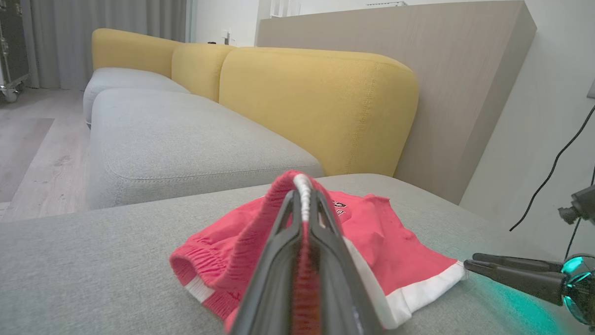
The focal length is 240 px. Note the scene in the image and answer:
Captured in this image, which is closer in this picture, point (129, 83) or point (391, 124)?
point (391, 124)

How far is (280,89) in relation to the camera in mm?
988

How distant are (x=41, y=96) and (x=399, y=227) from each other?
9.940 feet

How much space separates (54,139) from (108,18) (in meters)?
2.025

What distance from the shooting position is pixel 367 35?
1021mm

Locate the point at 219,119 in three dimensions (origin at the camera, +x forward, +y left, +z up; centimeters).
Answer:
(84.7, 27.0, 16.5)

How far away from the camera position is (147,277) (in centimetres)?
18.9

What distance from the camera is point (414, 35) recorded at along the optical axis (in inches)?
34.00

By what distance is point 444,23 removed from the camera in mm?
780

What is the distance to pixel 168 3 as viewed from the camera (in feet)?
9.391

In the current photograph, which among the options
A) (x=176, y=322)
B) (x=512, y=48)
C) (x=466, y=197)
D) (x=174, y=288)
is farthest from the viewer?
(x=466, y=197)

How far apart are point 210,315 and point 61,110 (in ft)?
8.013

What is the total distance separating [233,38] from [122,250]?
2.132 m

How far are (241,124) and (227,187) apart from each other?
40.3 cm

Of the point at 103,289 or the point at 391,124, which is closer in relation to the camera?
the point at 103,289

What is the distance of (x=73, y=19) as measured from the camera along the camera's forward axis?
240.9 centimetres

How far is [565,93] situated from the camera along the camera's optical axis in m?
0.723

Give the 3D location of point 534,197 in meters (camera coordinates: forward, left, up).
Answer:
(0.777, -0.818, -0.102)

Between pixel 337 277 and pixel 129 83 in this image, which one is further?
pixel 129 83

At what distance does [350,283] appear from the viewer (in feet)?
0.200

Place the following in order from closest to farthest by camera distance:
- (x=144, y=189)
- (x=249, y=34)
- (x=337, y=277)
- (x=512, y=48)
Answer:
1. (x=337, y=277)
2. (x=144, y=189)
3. (x=512, y=48)
4. (x=249, y=34)

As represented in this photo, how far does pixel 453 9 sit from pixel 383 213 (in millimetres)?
805

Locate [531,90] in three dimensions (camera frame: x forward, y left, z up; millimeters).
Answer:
(794, -812, 269)
